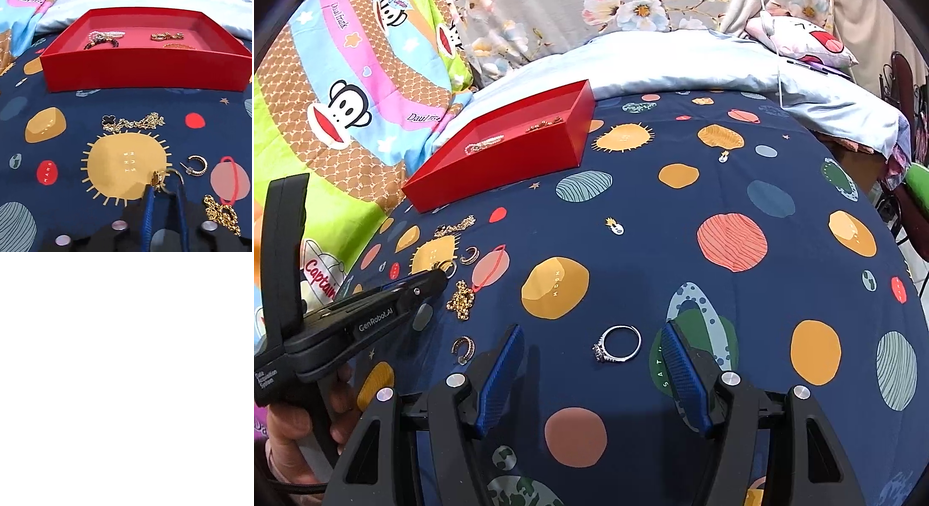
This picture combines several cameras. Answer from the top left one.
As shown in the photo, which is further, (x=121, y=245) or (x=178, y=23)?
(x=178, y=23)

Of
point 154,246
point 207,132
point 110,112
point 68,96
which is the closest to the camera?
point 154,246

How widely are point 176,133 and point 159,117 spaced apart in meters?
0.023

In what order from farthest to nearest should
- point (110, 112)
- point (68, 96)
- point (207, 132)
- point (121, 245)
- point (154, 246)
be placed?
point (68, 96) > point (110, 112) > point (207, 132) > point (154, 246) > point (121, 245)

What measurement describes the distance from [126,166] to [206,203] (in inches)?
2.55

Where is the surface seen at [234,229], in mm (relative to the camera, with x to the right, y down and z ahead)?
(71, 71, 97)

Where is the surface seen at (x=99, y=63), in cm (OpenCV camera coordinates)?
(-2.9, -6.3, 18.1)

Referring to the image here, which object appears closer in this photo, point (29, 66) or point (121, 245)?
point (121, 245)

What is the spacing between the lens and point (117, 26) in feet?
1.175

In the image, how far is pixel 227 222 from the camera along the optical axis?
10.1 cm

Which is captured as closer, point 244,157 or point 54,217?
point 54,217

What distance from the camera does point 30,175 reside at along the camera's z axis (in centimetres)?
13.7

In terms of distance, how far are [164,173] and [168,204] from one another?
2.4 cm

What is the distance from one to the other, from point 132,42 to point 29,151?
24.2 centimetres

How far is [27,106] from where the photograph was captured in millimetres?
200

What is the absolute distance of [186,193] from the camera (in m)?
0.122

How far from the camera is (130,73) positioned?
0.623 ft

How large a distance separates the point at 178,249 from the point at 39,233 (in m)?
0.096

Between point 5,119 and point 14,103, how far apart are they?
0.028m

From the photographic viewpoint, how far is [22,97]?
215 millimetres

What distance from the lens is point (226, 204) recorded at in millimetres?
111

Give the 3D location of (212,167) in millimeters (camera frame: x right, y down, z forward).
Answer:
(68, 33, 134)

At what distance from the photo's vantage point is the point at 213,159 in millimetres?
139
